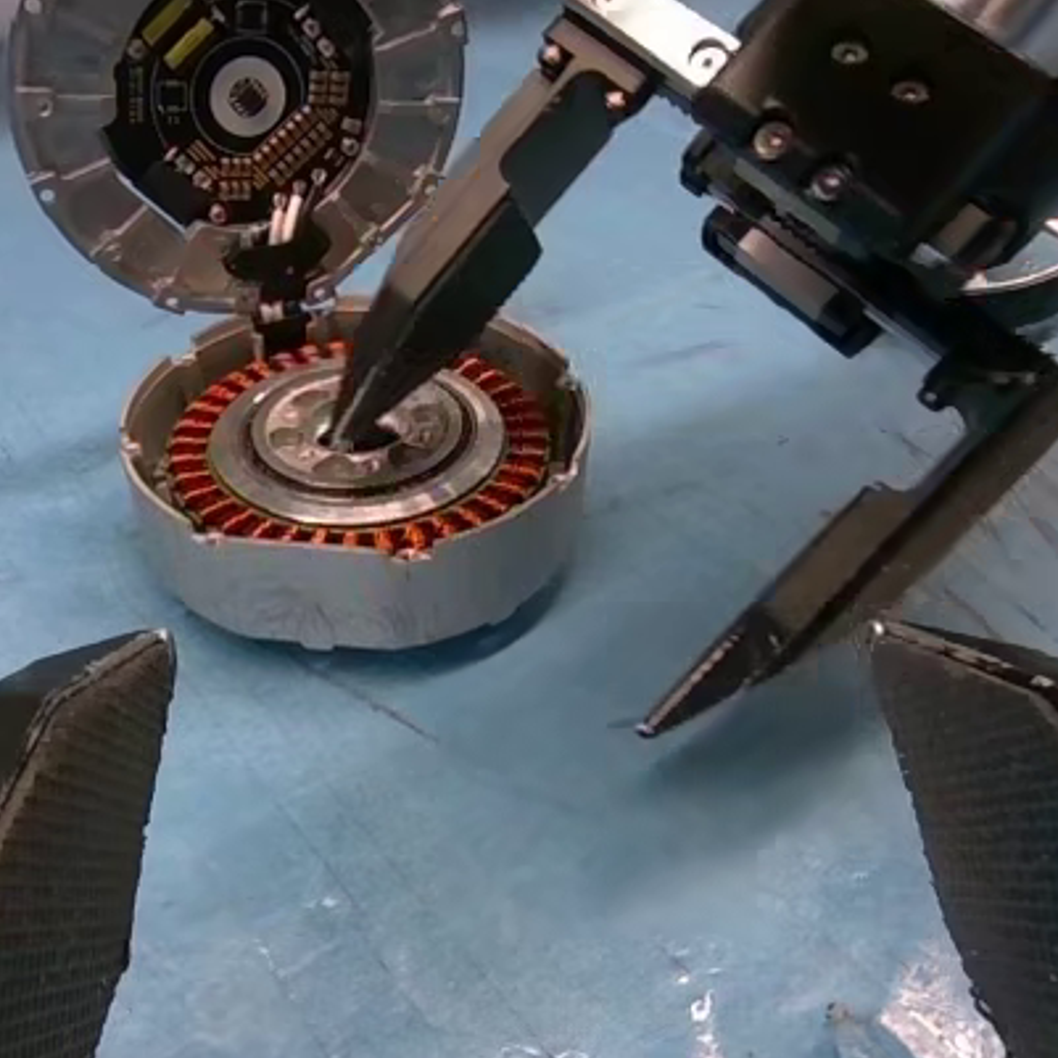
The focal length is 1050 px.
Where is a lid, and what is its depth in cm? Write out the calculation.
Position in the image: (207, 72)
Edge pixels: (11, 118), (457, 118)
Size in pixels = 457 - 11 = 446 px
Actual size ≈ 8.2 cm
Distance = focal length × actual size / size in pixels = 1050 × 8.2 / 446 = 19.3 cm
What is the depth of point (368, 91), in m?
0.197
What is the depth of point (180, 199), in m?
0.196
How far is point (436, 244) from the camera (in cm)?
16.8
